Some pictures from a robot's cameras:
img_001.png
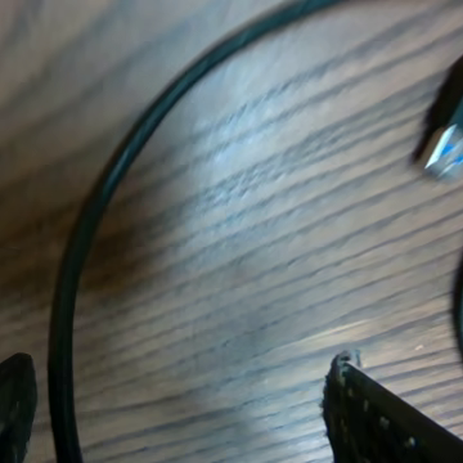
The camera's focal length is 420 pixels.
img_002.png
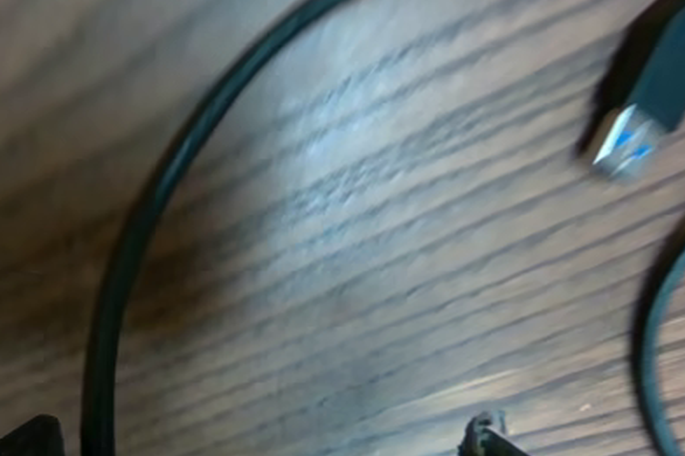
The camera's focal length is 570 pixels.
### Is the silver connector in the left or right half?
Right.

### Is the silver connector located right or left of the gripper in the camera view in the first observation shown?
Right.

